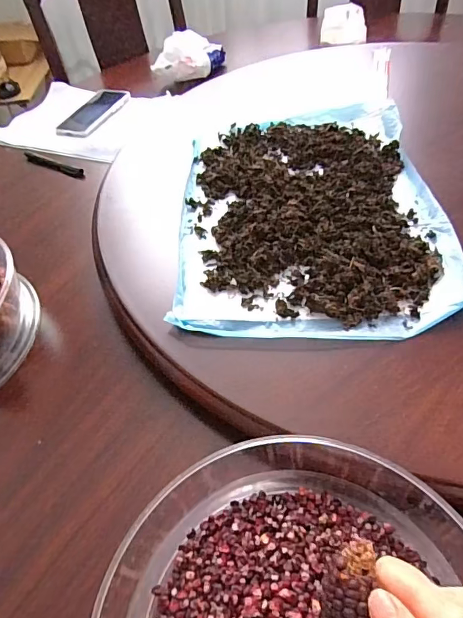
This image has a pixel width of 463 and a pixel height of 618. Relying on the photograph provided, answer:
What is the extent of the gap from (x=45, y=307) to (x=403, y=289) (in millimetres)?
404

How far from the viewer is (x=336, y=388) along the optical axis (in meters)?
0.391

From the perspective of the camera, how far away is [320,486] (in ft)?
1.200

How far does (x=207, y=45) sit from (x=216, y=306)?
0.701 metres

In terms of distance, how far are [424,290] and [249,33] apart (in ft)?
5.361

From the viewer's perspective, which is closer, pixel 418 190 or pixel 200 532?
pixel 200 532

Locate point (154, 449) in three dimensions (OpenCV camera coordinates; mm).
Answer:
(-70, 128, 405)

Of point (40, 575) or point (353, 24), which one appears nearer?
point (40, 575)

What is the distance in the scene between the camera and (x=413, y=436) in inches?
14.25

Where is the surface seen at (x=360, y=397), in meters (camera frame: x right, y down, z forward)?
(0.112, 0.077, 0.385)

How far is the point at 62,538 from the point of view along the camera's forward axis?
365 mm

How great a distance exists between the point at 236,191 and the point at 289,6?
4.756 feet

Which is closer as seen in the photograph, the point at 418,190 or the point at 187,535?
the point at 187,535

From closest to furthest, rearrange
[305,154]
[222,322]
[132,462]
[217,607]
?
[217,607]
[132,462]
[222,322]
[305,154]

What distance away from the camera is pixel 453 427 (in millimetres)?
363

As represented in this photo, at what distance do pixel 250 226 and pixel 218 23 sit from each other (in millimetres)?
1530

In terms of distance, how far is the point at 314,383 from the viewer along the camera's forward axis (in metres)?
0.394

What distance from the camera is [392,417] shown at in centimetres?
37.3

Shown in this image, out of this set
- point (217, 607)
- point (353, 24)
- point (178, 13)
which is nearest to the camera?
point (217, 607)

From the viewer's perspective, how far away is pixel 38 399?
1.502ft

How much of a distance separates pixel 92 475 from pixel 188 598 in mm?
135

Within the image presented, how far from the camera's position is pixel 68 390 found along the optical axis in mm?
460

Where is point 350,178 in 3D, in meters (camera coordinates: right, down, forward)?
(0.150, -0.164, 0.562)
